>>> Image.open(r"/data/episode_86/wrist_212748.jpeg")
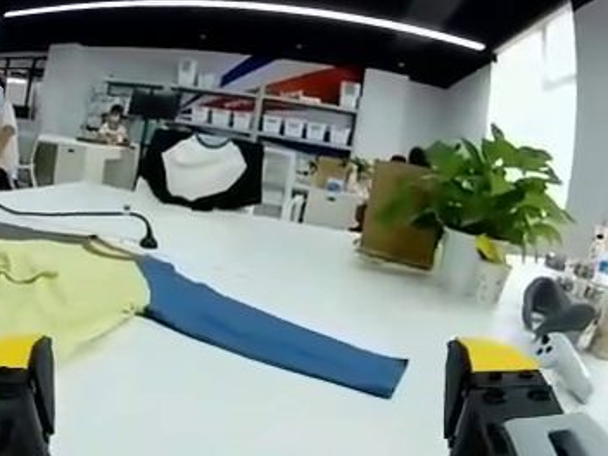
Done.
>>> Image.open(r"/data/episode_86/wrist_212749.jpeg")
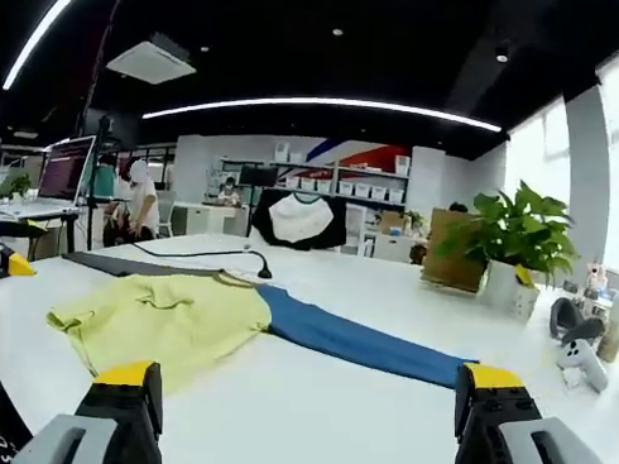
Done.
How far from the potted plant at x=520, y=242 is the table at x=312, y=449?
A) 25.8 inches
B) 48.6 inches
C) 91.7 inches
A
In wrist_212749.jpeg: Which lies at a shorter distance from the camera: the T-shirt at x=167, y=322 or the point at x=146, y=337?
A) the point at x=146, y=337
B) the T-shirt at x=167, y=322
A
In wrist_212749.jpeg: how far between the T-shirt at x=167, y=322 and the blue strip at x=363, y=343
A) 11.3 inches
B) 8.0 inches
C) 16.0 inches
A
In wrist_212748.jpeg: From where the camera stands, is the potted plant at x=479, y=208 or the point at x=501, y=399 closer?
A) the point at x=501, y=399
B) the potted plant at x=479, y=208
A
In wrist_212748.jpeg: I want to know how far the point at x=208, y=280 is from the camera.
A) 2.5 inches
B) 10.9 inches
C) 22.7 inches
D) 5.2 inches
C
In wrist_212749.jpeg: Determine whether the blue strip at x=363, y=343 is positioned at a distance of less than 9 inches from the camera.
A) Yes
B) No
B
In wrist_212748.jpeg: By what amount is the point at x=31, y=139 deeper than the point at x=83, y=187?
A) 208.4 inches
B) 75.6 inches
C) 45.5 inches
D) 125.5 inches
C
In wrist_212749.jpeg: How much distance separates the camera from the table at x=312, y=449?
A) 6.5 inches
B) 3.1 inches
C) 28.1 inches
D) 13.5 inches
A
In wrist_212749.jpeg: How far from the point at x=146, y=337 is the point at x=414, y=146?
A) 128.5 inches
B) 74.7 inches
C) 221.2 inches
C
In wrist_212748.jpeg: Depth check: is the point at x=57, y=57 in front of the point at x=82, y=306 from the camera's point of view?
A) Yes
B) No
B
